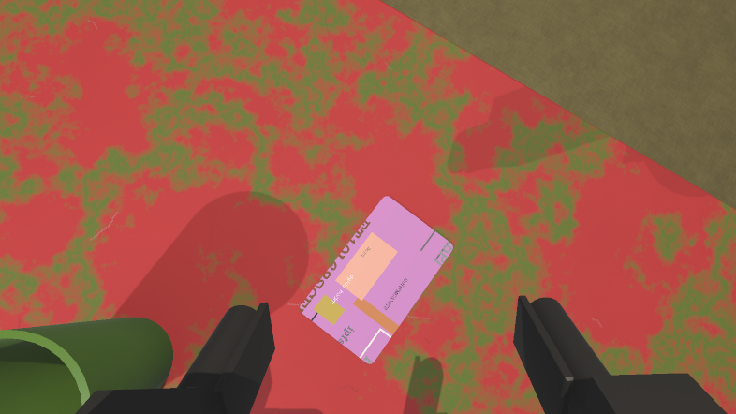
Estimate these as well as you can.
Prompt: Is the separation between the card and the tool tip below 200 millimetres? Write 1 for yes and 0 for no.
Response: 1

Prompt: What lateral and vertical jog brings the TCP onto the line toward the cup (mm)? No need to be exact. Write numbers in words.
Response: left one hundred seventeen millimetres, down twenty-six millimetres

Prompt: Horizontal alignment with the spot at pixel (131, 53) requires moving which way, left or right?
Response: left

